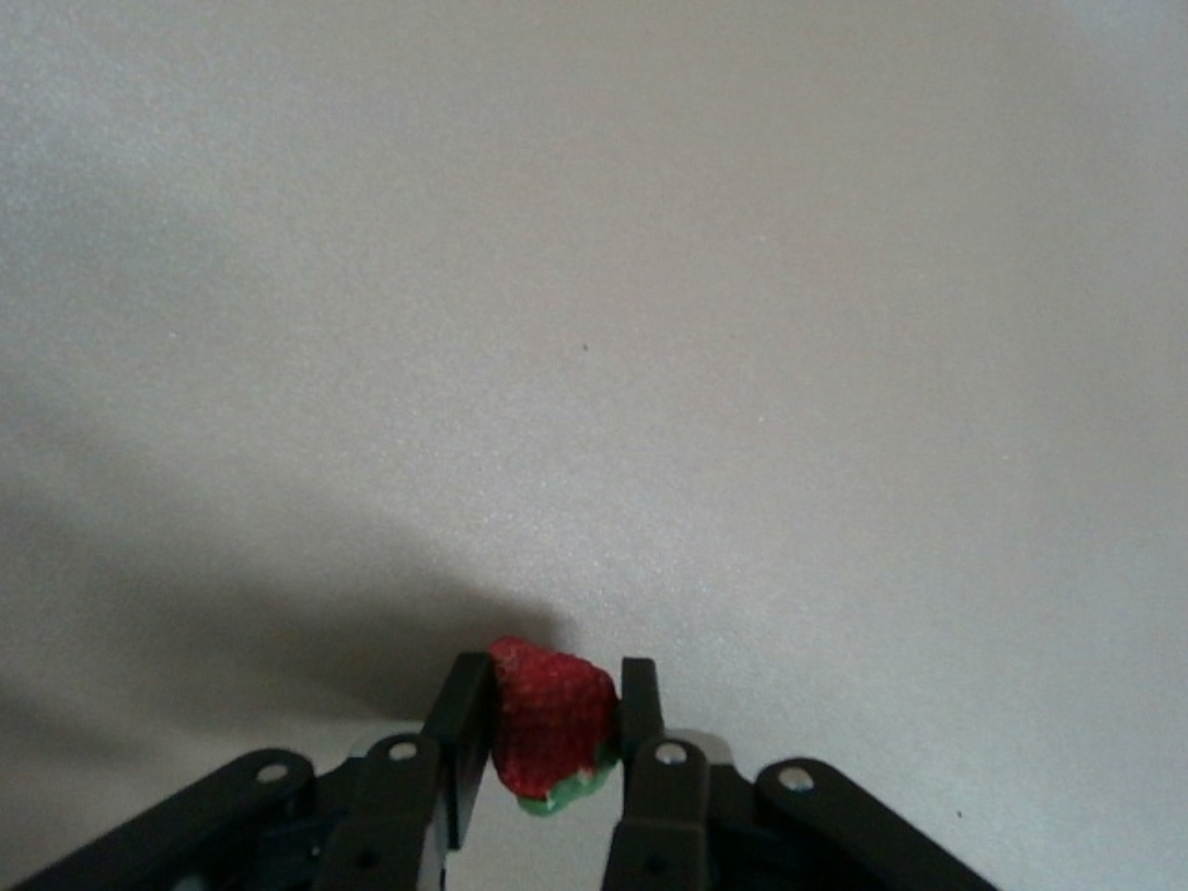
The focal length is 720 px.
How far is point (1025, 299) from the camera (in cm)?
21.7
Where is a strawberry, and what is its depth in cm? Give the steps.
Position in the image: (559, 704)
Edges: (551, 650), (559, 805)
Size in the image = √((559 - 551)² + (805 - 650)²) = 155 px
Actual size ≈ 2.9 cm
Distance from the camera = focal length · actual size / size in the image = 720 · 2.9 / 155 = 13.5 cm
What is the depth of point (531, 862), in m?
0.166
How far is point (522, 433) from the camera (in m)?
0.158
